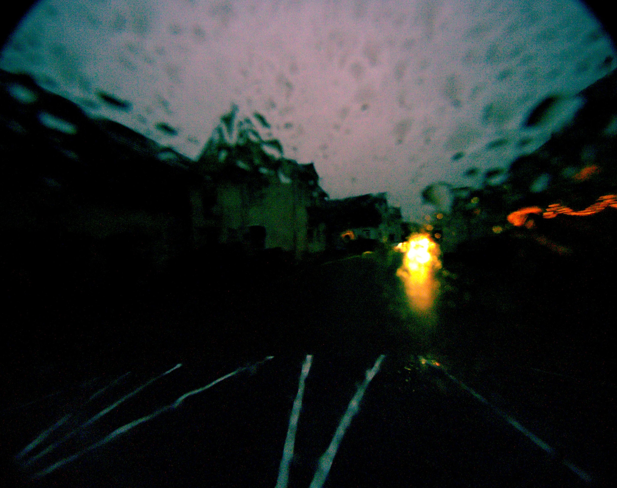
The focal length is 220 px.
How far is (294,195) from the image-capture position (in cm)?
1489

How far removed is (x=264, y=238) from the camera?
15.4 m

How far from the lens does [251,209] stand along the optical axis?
15271mm

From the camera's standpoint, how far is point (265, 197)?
588 inches

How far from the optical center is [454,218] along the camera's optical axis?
16596 millimetres

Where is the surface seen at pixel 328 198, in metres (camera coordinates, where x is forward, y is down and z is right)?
(25.18, -5.59, 2.16)

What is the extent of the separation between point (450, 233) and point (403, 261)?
4.05m

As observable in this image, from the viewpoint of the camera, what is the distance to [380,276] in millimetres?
10826

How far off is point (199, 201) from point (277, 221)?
21.3 ft

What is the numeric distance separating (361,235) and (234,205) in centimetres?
2632

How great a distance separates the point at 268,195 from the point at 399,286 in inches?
406

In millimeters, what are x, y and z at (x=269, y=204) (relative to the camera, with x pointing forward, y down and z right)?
(14915, -2911, -2771)

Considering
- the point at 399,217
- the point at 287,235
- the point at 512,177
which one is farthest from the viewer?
the point at 399,217

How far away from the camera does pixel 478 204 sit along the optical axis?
54.5 ft

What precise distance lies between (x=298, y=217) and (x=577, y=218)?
534 inches

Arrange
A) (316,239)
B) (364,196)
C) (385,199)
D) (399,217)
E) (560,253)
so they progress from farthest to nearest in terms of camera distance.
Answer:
(399,217) > (364,196) > (385,199) > (316,239) > (560,253)

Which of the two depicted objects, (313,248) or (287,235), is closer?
(287,235)

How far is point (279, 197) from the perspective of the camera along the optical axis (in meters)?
14.7

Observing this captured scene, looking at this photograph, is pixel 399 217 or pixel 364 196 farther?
pixel 399 217

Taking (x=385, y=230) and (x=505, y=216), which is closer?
(x=505, y=216)

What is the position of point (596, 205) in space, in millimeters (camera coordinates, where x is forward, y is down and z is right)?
(7331, -1382, 9715)

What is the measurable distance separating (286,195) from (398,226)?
5212 centimetres

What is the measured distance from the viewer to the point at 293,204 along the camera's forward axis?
14.6 meters
